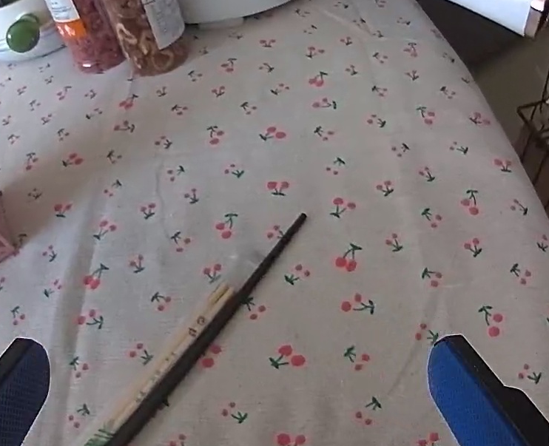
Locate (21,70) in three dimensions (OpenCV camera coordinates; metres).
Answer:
(-0.251, -0.153, 0.388)

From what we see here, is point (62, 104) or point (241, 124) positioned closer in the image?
point (241, 124)

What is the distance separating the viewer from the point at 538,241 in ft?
0.776

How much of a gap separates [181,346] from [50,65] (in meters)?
0.316

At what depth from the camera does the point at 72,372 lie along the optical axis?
22.6 cm

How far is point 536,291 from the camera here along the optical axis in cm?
22.0

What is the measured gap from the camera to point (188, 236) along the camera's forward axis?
27.0 centimetres

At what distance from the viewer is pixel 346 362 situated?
0.715 ft

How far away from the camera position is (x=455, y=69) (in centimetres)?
32.8

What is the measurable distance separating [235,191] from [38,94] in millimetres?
227

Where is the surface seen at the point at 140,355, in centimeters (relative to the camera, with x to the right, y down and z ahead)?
(-7.1, 7.2, 23.0)

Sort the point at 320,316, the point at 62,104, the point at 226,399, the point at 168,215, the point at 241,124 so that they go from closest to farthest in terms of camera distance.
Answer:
1. the point at 226,399
2. the point at 320,316
3. the point at 168,215
4. the point at 241,124
5. the point at 62,104

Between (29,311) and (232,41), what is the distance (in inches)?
10.66

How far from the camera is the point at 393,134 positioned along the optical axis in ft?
0.972

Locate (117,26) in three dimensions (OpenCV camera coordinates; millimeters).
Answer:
(-122, -154, 319)

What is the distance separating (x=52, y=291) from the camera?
0.839 ft

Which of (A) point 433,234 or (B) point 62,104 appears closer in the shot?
(A) point 433,234

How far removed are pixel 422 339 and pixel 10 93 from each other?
403 mm

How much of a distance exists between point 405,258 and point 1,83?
40.2 cm

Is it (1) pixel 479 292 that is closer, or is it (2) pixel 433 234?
(1) pixel 479 292

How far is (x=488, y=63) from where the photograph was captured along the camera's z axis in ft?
2.464

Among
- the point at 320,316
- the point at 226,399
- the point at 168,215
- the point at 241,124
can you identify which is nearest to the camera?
the point at 226,399

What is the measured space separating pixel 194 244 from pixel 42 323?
106 millimetres
